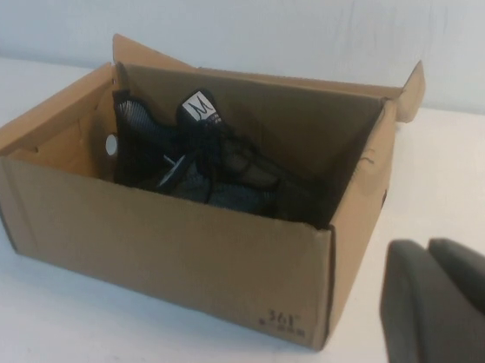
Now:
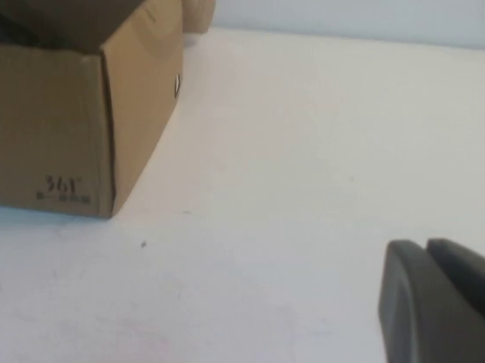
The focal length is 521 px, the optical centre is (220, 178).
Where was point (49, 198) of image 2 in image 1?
[269, 325]
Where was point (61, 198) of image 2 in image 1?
[279, 327]
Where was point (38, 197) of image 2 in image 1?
[260, 323]
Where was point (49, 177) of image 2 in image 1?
[272, 311]
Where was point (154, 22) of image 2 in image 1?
[372, 164]
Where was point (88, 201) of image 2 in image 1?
[302, 335]
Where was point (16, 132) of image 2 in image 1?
[249, 273]
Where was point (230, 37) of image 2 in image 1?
[438, 130]
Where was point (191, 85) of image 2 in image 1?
[397, 194]
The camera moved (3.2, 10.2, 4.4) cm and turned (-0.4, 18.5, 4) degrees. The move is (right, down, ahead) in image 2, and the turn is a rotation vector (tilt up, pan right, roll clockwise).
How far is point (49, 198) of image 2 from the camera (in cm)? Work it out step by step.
Match in image 1: (269, 325)
Lens distortion: small
With the camera's turn undone = (269, 325) rotated by (0.4, -18.5, -4) degrees = (109, 326)
Shift in y = 326 − 198 = 128 px
Pixels from centre = 326 − 178 = 148 px
Depth = (focal length × move down − pixels from centre × move ahead) / shift = (521 × 10.2 − 148 × 4.4) / 128 = (5314.2 − 651.2) / 128 = 4663 / 128 = 36.4 cm
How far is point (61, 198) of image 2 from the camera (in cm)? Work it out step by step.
Match in image 1: (279, 327)
Lens distortion: small
With the camera's turn undone = (279, 327) rotated by (0.4, -18.5, -4) degrees = (119, 326)
Shift in y = 326 − 198 = 128 px
Pixels from centre = 326 − 178 = 148 px
Depth = (focal length × move down − pixels from centre × move ahead) / shift = (521 × 10.2 − 148 × 4.4) / 128 = (5314.2 − 651.2) / 128 = 4663 / 128 = 36.4 cm
